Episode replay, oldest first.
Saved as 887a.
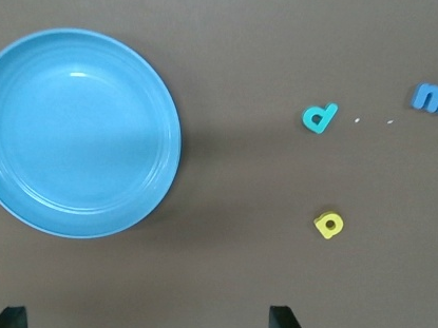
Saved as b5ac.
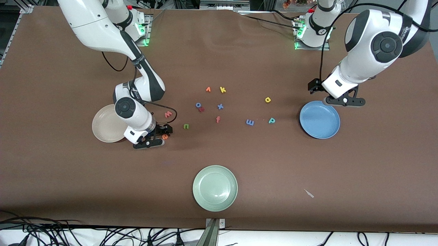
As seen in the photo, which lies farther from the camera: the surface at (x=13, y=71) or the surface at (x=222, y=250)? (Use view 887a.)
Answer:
The surface at (x=222, y=250) is the farther one.
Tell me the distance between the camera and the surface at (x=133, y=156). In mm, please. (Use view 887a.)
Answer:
It's about 390 mm away.
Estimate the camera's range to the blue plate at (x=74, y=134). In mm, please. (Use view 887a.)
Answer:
381 mm, roughly.
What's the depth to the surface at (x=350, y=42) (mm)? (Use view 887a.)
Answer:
The camera is 389 mm from the surface at (x=350, y=42).
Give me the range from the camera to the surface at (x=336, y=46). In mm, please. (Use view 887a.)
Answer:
It's roughly 389 mm from the lens.
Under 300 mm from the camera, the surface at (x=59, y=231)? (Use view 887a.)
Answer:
No
